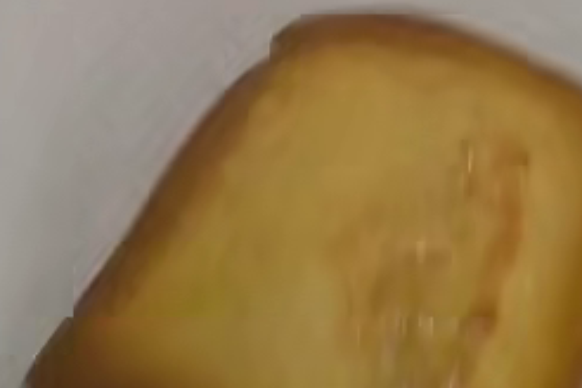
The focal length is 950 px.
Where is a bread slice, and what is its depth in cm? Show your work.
Position in the image: (344, 327)
Edge pixels: (166, 174), (581, 386)
Size in the image = sqrt((581 - 166)^2 + (386 - 174)^2) = 466 px
Physical size ≈ 10.3 cm
Depth = focal length * physical size / size in the image = 950 * 10.3 / 466 = 21.0 cm
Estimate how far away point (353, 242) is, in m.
0.211
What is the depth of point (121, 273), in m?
0.211
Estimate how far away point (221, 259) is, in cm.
21.0
